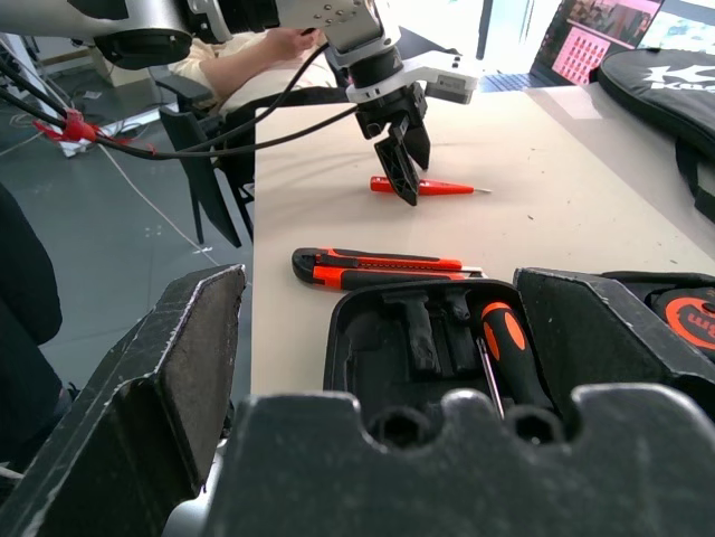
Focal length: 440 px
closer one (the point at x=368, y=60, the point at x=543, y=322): the point at x=543, y=322
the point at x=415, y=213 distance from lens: 0.42 m
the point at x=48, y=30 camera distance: 0.30 m
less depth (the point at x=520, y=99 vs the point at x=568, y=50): the point at x=520, y=99
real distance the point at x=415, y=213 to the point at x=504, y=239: 0.09 m
